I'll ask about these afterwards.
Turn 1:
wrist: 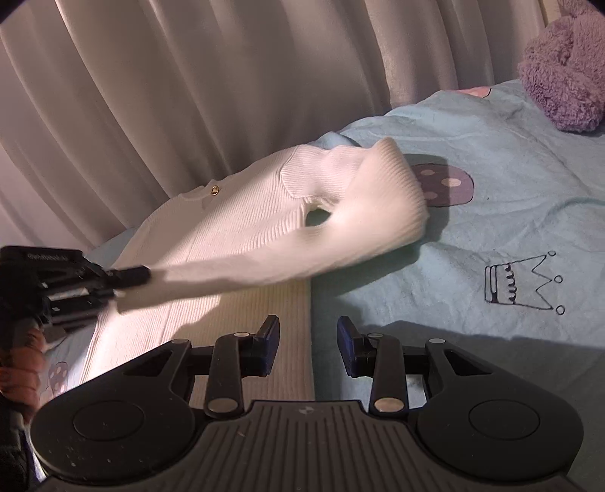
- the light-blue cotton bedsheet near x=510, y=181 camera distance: 20.8cm.
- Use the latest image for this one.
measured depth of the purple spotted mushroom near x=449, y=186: 24.3cm.
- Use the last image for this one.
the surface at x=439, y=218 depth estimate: 22.3cm.
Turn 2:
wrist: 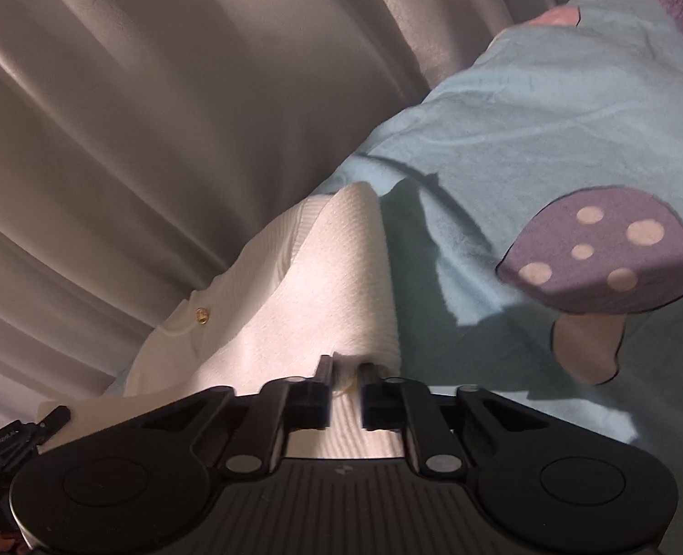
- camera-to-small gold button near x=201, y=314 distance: 33.2cm.
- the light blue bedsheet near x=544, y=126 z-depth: 17.7cm.
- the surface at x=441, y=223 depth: 19.3cm.
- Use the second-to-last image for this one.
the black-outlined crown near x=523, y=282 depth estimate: 15.3cm.
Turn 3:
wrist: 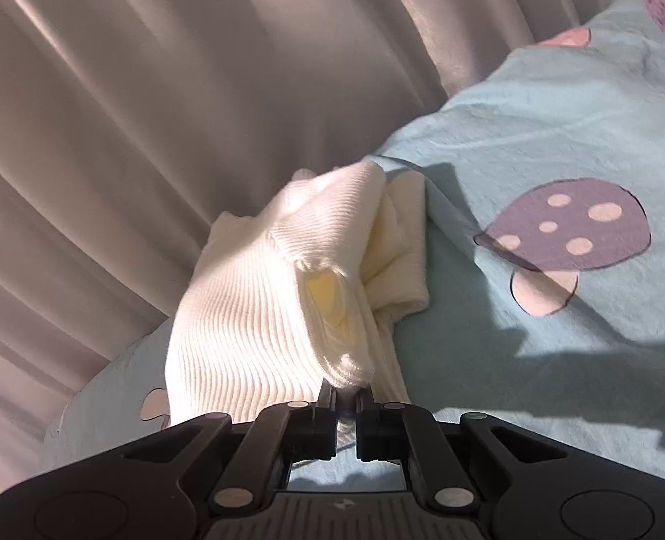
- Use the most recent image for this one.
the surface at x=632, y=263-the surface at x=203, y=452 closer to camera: The surface at x=203, y=452.
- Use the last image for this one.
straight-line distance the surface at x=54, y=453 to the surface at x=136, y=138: 65.2cm.
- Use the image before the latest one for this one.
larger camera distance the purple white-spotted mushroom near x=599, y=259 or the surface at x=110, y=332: The surface at x=110, y=332.
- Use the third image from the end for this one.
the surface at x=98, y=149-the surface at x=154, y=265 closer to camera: The surface at x=154, y=265.
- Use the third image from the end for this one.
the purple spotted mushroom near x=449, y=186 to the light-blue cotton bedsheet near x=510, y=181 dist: 6.2cm.
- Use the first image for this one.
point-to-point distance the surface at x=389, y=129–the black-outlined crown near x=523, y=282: 28.3cm.
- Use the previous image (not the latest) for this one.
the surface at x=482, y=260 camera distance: 16.3cm.
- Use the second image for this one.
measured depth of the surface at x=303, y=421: 9.0cm.
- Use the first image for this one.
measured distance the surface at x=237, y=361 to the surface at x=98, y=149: 64.7cm.
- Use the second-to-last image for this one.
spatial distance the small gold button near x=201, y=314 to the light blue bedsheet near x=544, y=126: 34.2cm.
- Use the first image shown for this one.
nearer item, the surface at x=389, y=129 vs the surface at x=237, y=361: The surface at x=237, y=361.
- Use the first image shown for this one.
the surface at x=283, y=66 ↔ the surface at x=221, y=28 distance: 14.0cm.
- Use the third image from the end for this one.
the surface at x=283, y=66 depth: 43.6cm.
